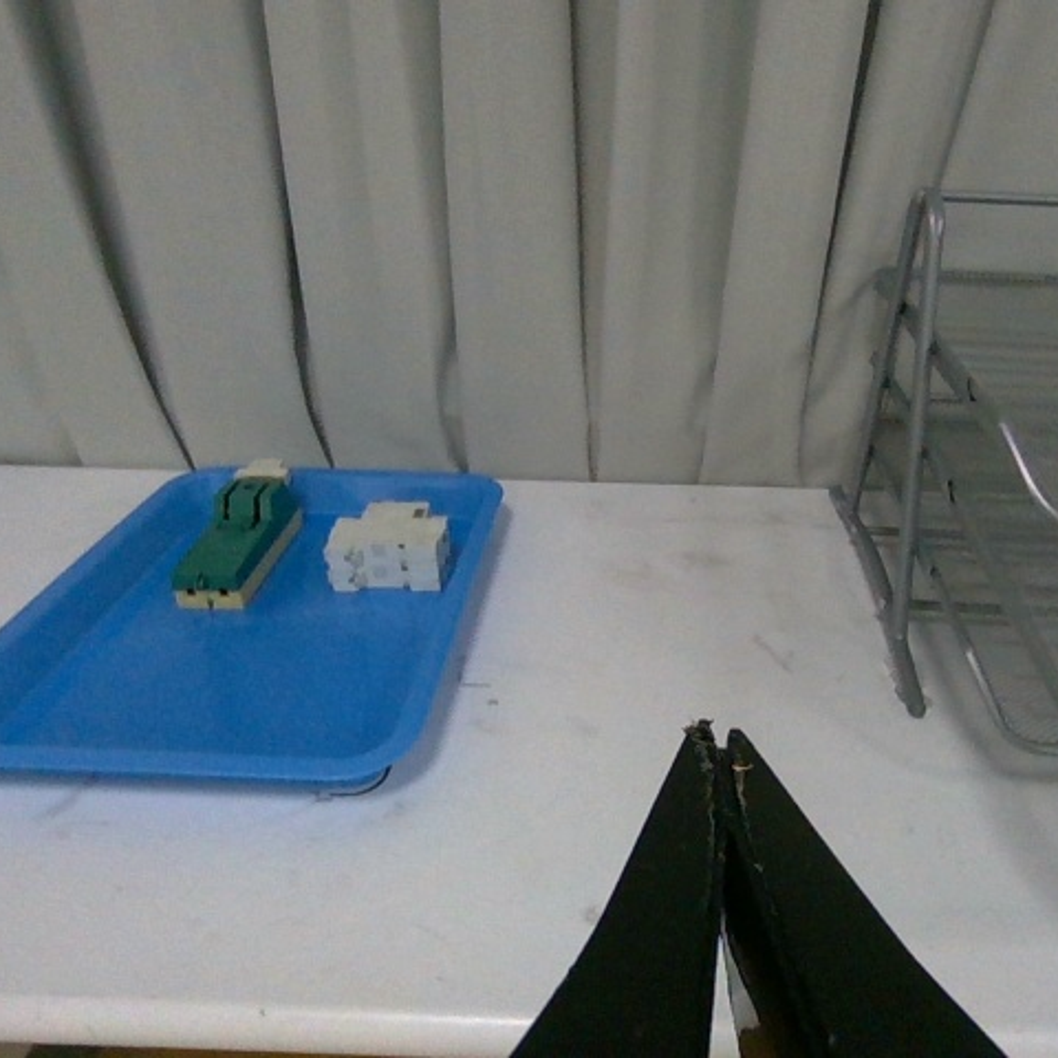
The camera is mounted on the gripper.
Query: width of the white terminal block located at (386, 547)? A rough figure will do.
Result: 8 centimetres
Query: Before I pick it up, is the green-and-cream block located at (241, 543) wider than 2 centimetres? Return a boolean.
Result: true
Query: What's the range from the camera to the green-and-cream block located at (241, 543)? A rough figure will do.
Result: 61 centimetres
